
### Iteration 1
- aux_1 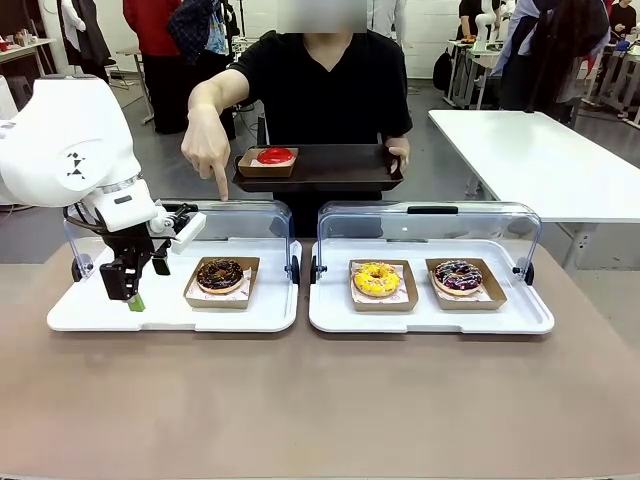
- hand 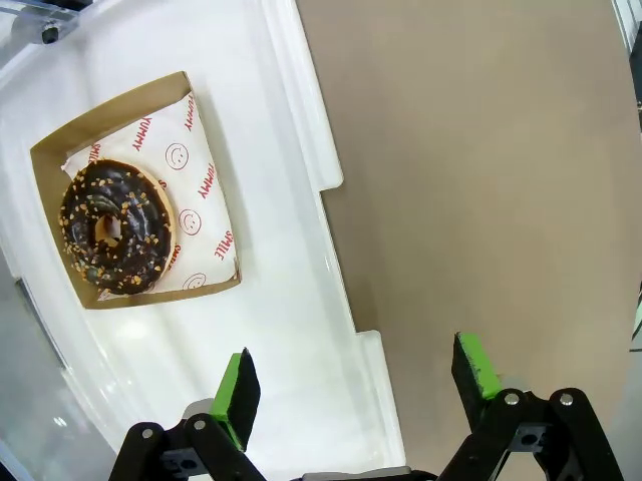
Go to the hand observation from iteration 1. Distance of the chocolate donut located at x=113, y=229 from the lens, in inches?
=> 8.9 inches

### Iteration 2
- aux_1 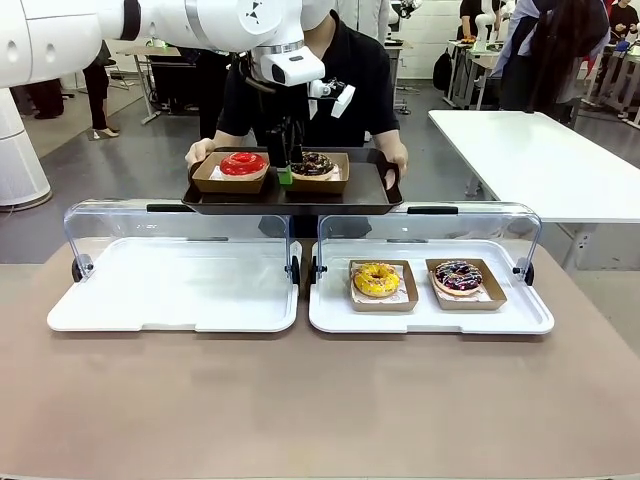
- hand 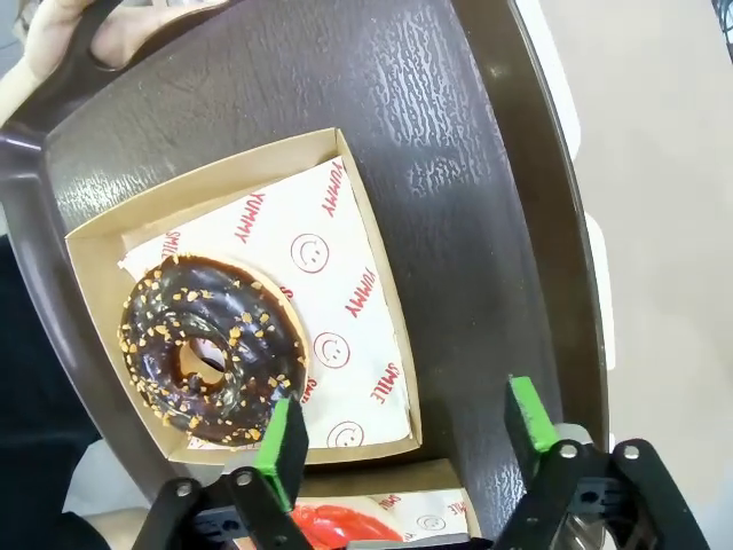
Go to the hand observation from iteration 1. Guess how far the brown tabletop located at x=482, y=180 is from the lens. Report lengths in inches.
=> 8.6 inches
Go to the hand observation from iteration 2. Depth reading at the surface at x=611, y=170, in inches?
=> 13.4 inches
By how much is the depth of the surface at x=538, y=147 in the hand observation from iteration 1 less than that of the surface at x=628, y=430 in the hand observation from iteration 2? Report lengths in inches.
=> 8.4 inches
